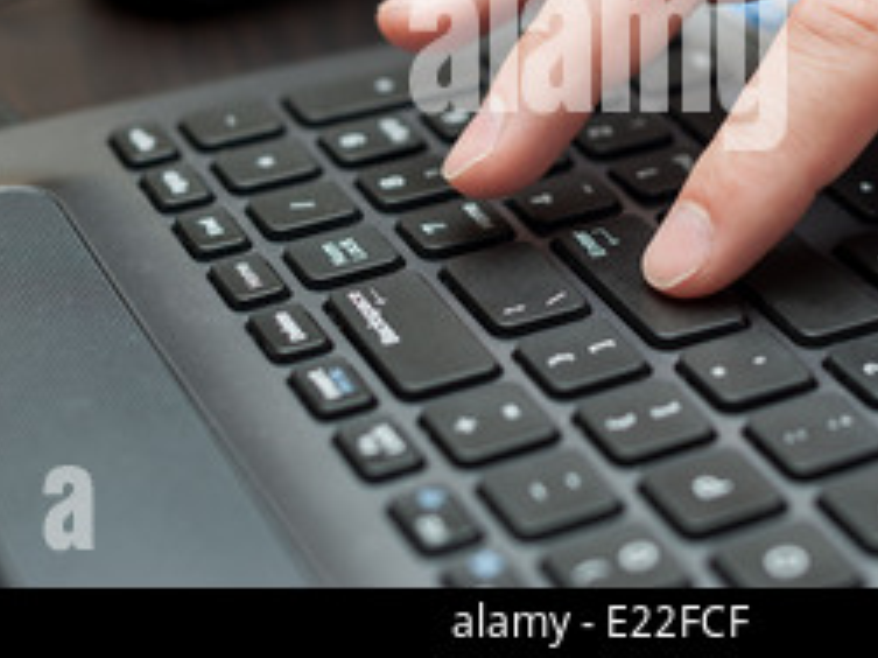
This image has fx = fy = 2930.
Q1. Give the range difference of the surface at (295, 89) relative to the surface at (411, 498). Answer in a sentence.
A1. The surface at (295, 89) is 4 inches farther back.

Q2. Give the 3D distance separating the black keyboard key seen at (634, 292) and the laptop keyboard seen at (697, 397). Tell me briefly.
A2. Close to 1 inch.

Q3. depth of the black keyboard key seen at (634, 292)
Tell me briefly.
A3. Approximately 17 inches.

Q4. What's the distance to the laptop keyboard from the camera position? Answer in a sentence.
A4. I'd say 16 inches.

